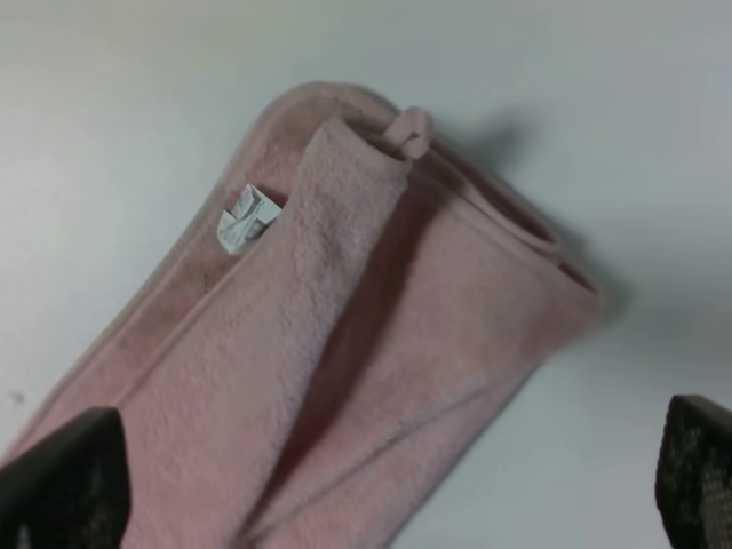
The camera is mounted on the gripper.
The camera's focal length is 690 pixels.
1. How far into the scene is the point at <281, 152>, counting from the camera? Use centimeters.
28.8 centimeters
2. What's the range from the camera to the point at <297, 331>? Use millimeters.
242 millimeters
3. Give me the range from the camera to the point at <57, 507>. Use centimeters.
9.5 centimeters
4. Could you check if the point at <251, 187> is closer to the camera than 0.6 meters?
Yes
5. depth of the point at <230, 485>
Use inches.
10.5 inches
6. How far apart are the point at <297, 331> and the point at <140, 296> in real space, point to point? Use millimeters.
101 millimeters
